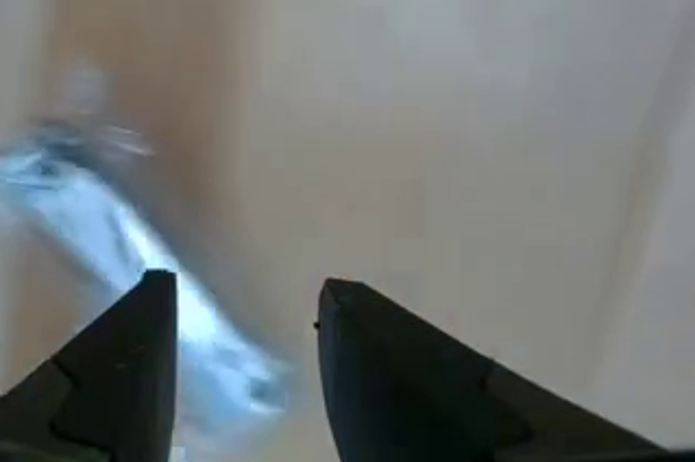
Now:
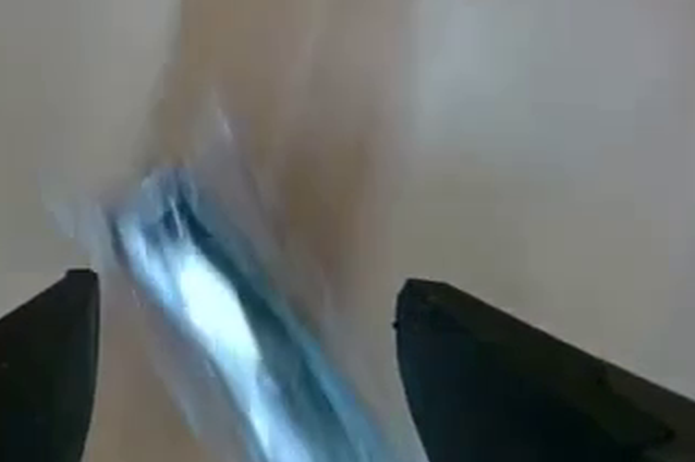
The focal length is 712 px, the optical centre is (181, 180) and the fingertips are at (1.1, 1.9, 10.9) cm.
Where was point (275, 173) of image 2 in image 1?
[143, 122]
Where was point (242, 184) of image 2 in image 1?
[117, 134]
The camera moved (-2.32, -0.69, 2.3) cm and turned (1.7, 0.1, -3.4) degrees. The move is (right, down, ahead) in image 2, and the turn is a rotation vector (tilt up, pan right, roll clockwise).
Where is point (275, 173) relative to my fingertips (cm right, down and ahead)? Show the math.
Same point in image 1: (143, 122)
Lens distortion: small
Without the rotation = (143, 122) rotated by (-1.7, -0.1, 3.4) degrees = (145, 141)
Disparity in x = 145 - 275 = -130 px
Pixels from centre = 145 - 181 = -36 px
Depth = (focal length * move right - pixels from centre * move ahead) / disparity = (712 * (-2.32) - (-36) * 2.3) / (-130) = (-1651.84 - (-82.8)) / (-130) = -1569.04 / (-130) = 12.1 cm
Right of the camera = (x - centre x) * depth / focal length = (275 - 181) * 12.1 / 712 = 1.6 cm
Down from the camera = (y - centre y) * depth / focal length = (173 - 180) * 12.1 / 712 = -0.1 cm
Offset = (right, down, depth) - fingertips = (1.6, -0.1, 12.1) - (1.1, 1.9, 10.9) = (0.5, -2.0, 1.2) cm
Would closing now pinch that exact spot? no
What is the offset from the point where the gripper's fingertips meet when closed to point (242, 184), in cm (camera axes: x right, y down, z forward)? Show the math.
Same point in image 1: (117, 134)
Lens distortion: small
Without the rotation = (117, 134) rotated by (-1.7, -0.1, 3.4) degrees = (118, 151)
Disparity in x = 118 - 242 = -124 px
Pixels from centre = 118 - 181 = -63 px
Depth = (focal length * move right - pixels from centre * move ahead) / disparity = (712 * (-2.32) - (-63) * 2.3) / (-124) = (-1651.84 - (-144.9)) / (-124) = -1506.94 / (-124) = 12.2 cm
Right of the camera = (x - centre x) * depth / focal length = (242 - 181) * 12.2 / 712 = 1.0 cm
Down from the camera = (y - centre y) * depth / focal length = (184 - 180) * 12.2 / 712 = 0.1 cm
Offset = (right, down, depth) - fingertips = (1.0, 0.1, 12.2) - (1.1, 1.9, 10.9) = (-0.1, -1.8, 1.3) cm
Would closing now pinch that exact spot? no
